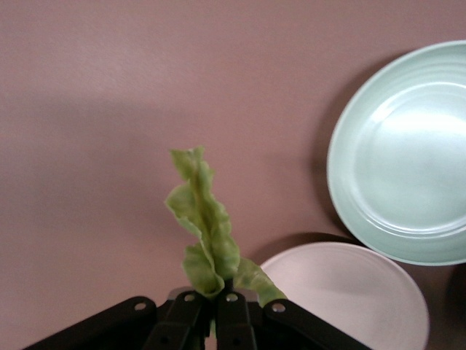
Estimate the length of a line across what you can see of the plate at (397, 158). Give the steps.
True size ≈ 18.2 cm
Edge pixels: (396, 60), (396, 259)
Size in the image = 259 − 60 = 199 px
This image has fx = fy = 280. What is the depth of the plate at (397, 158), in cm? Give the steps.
Distance = focal length × true size ÷ size in the image = 280 × 18.2 ÷ 199 = 25.6 cm
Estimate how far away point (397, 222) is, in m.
0.280
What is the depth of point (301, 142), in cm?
28.0
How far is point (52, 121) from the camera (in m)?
0.300
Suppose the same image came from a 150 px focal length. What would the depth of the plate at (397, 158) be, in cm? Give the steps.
Distance = focal length × true size ÷ size in the image = 150 × 18.2 ÷ 199 = 13.7 cm
